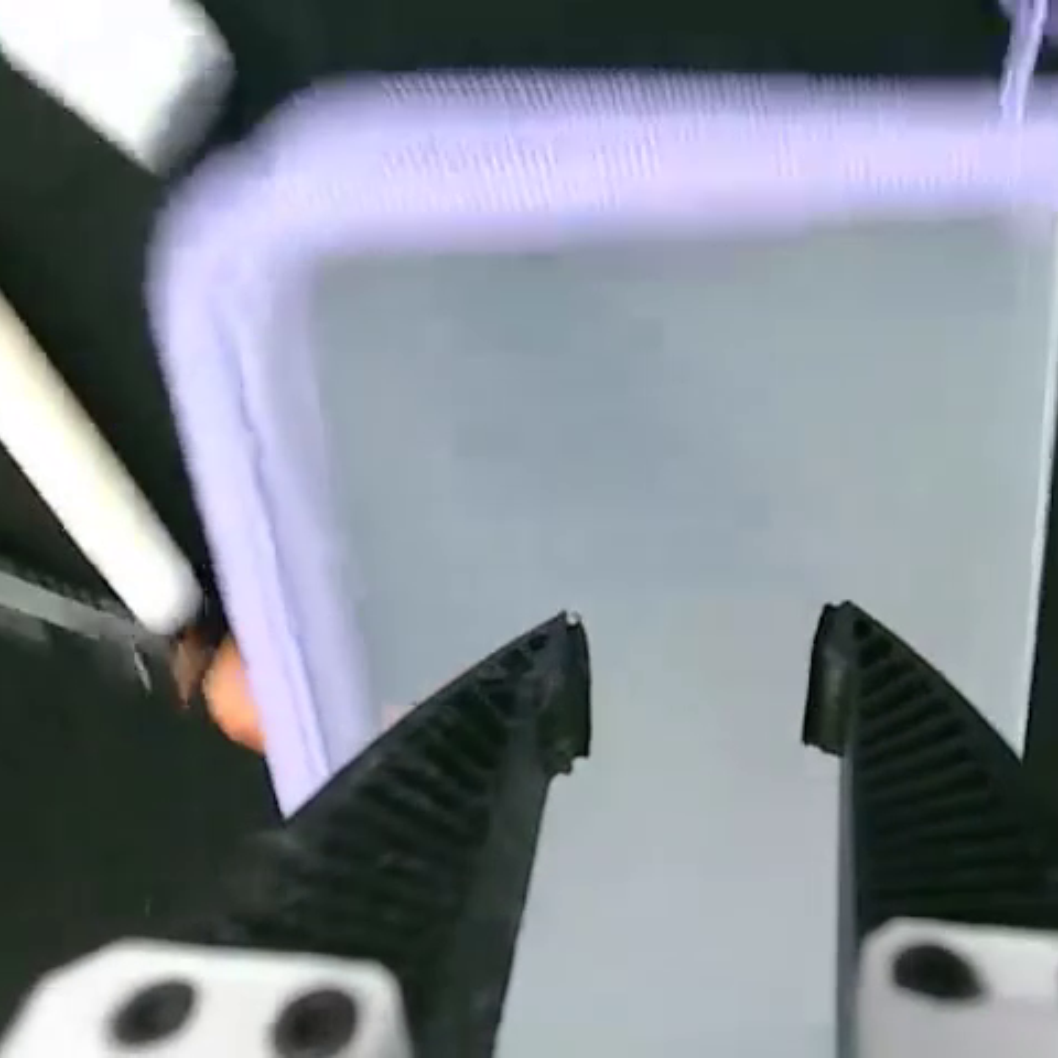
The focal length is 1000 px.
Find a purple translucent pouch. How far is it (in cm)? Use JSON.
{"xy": [675, 358], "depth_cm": 16.6}
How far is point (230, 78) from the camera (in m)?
0.149
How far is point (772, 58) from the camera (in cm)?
14.9
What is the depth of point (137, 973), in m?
0.076
